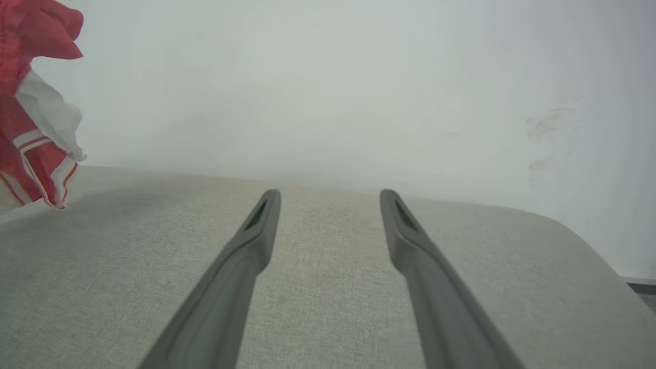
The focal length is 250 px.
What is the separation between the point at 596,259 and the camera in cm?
33.0

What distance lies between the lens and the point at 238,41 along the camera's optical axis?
516 millimetres

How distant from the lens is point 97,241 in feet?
1.029

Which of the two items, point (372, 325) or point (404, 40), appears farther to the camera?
point (404, 40)

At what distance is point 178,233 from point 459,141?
553 millimetres

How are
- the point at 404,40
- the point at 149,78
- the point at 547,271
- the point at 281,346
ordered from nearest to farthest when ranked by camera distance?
1. the point at 281,346
2. the point at 547,271
3. the point at 404,40
4. the point at 149,78

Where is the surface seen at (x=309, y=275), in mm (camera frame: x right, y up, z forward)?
(-18, -105, 276)

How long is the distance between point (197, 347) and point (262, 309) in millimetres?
211

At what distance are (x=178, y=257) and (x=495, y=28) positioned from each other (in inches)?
24.48

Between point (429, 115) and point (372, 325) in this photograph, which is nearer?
point (372, 325)

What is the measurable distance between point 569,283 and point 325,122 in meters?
0.483

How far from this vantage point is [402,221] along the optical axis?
8.6 cm

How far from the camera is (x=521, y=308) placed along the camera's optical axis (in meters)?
0.252

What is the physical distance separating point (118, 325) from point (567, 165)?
2.625 feet

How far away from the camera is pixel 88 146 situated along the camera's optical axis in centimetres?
72.2

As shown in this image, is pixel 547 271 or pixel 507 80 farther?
pixel 507 80

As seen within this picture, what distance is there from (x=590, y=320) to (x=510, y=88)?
410mm

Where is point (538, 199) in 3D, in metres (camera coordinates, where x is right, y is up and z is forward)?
(0.501, -0.042, 0.571)

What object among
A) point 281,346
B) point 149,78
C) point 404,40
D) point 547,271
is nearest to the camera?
point 281,346

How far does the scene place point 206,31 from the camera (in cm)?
51.7

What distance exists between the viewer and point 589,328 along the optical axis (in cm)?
23.5

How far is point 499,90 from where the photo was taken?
1.575 feet

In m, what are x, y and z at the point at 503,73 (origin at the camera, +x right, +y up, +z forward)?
(0.339, 0.208, 0.466)
